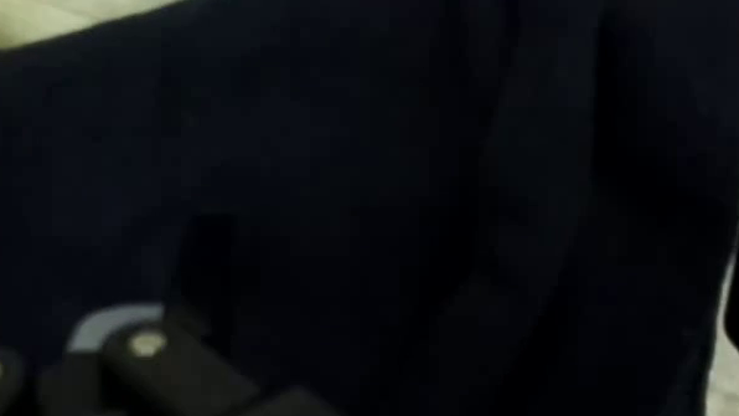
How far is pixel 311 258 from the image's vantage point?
6.47 inches

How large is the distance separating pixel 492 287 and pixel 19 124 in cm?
9.0

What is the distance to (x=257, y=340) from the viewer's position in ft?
0.550

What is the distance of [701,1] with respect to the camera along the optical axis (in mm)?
154

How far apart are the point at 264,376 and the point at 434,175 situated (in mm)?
48

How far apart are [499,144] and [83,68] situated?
0.250ft

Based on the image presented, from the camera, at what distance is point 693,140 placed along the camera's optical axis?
6.12 inches

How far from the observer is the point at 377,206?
0.162 meters

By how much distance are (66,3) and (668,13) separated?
0.374 ft

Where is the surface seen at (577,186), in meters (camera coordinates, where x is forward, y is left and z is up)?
(0.158, -0.035, 0.004)

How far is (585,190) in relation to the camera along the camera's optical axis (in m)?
0.159

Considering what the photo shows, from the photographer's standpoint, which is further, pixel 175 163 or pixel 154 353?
pixel 175 163

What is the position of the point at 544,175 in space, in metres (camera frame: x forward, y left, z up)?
(0.158, -0.030, 0.006)

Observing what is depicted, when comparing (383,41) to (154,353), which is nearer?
(154,353)

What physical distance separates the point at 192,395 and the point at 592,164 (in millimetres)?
87

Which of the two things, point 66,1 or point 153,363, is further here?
point 66,1

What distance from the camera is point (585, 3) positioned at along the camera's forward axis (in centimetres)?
15.5

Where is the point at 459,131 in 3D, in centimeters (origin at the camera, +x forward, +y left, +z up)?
(16.2, -1.6, 1.4)

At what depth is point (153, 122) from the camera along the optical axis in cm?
16.4

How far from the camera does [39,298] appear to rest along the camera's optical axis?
0.554 ft
